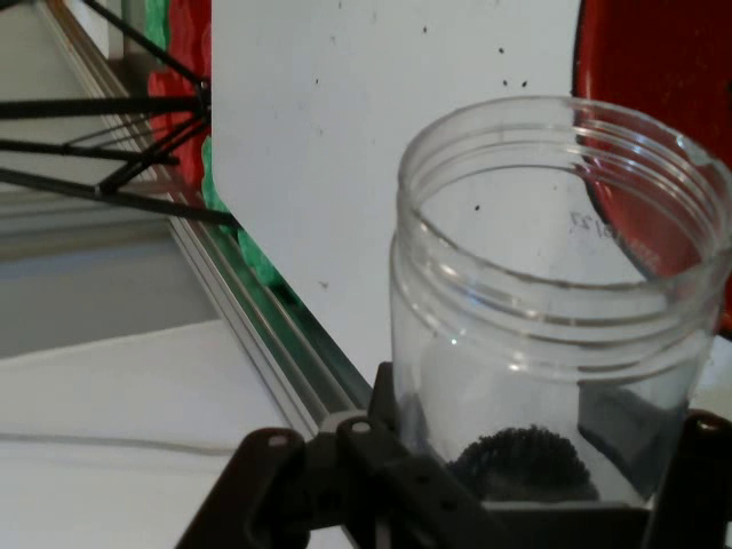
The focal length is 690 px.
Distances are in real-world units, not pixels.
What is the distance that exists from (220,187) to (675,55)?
0.60m

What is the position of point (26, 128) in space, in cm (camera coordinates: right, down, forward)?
(-59.5, -26.1, 123.0)

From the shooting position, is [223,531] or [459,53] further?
[459,53]

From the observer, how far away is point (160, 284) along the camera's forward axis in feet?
3.10

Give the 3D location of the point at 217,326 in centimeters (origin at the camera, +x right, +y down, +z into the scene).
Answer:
(-18.8, 6.4, 88.3)

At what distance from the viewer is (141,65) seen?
1.49 meters

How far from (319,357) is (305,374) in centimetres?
3.6

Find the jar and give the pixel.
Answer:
[548, 333]

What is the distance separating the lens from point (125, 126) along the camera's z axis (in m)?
1.24

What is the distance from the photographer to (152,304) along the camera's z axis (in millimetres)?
901

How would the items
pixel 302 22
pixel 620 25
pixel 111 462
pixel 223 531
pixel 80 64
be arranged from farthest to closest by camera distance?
pixel 80 64 → pixel 111 462 → pixel 302 22 → pixel 620 25 → pixel 223 531

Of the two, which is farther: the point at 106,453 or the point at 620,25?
the point at 106,453

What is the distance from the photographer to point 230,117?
71.0 cm

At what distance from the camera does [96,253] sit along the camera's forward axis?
98.0cm

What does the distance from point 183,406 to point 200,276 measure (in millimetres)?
242

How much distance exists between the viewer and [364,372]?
0.53 m

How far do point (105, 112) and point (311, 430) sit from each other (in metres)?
0.45

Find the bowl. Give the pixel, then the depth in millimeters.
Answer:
(662,103), 232 millimeters

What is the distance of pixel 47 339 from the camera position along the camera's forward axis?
2.647 ft
